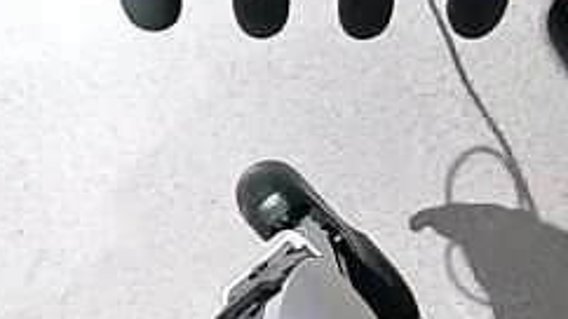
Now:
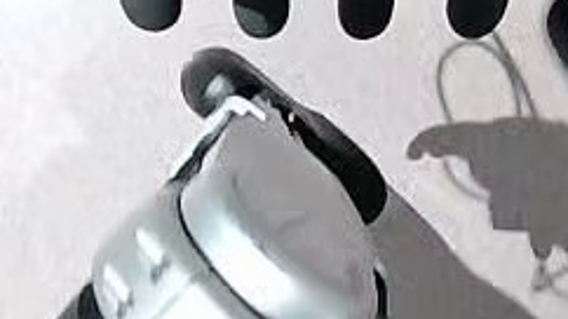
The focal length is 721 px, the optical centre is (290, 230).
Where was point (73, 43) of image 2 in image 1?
[146, 139]
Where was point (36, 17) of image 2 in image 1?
[117, 111]
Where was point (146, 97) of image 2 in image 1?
[204, 197]
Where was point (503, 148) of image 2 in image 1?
[534, 299]
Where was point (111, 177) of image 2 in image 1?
[156, 266]
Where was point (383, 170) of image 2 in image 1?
[415, 299]
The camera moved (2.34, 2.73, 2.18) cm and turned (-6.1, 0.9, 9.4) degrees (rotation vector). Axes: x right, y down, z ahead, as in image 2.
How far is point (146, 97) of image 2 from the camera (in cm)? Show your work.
Match in image 1: (204, 197)
Lens distortion: small
Corrected for the turn = (204, 197) rotated by (6.1, -0.9, -9.4) degrees = (181, 135)
Shift in y = 135 - 97 = 38 px
Pixels from centre = 135 - 230 = -95 px
Depth = (focal length * move down - pixels from centre * move ahead) / shift = (721 * 2.73 - (-95) * 2.18) / 38 = (1968.33 - (-207.1)) / 38 = 2175.43 / 38 = 57.2 cm
